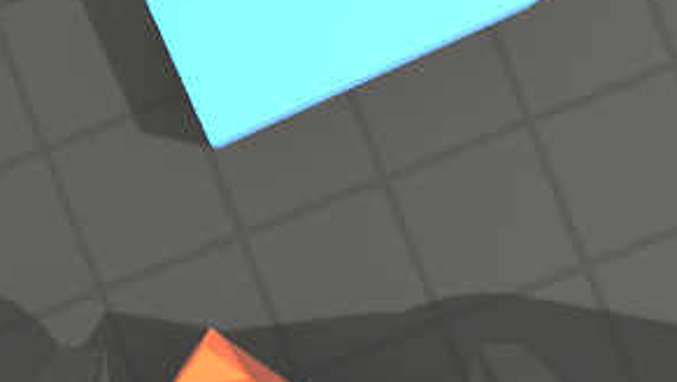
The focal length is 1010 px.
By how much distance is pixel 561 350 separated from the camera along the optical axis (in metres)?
0.185

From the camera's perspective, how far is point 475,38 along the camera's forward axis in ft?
0.604

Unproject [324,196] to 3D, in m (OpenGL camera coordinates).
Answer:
(-0.003, -0.001, -0.183)

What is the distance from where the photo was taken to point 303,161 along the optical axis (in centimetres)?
18.3

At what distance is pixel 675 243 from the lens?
0.186 meters

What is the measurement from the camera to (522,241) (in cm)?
18.5

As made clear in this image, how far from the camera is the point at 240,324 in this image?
7.17 inches

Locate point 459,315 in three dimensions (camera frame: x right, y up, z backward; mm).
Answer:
(22, -22, -184)

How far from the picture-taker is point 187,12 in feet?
0.547

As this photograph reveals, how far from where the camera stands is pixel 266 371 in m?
0.178

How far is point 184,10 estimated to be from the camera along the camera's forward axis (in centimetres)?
16.7
